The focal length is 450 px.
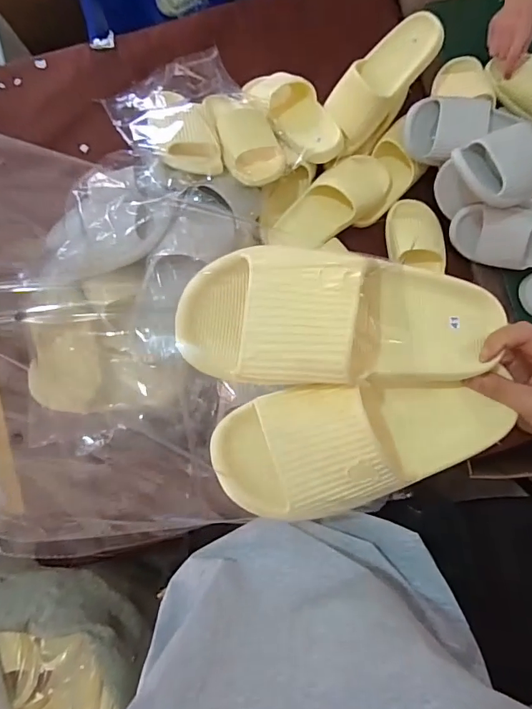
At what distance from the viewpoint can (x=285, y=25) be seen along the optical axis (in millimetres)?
923

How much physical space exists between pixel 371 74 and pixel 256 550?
800 millimetres

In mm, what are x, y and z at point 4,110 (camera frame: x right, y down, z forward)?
(-534, -500, 956)

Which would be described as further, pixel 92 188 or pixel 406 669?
pixel 92 188

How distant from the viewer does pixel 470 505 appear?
0.791 metres

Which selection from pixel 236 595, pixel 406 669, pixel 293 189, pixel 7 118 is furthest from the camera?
pixel 7 118

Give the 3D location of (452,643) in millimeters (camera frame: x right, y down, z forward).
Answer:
(157, 242, 370)

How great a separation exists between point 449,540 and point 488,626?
140 millimetres

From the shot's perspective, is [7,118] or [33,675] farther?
[7,118]

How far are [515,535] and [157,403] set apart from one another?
2.101 feet

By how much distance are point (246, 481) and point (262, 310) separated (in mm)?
137

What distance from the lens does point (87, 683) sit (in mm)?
789

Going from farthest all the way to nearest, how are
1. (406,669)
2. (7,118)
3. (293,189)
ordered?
1. (7,118)
2. (293,189)
3. (406,669)

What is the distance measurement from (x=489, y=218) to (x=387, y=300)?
0.556 meters

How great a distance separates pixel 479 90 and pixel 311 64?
32.6 centimetres

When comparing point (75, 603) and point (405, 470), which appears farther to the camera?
point (75, 603)

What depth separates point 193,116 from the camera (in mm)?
789

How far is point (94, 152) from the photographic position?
950 millimetres

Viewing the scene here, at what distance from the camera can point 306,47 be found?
35.56 inches

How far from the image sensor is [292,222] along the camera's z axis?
0.841 meters

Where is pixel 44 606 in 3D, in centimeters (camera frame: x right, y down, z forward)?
(-36.4, 41.6, 75.4)

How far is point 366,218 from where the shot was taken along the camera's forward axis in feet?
2.797

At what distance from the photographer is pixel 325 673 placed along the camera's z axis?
0.260 metres
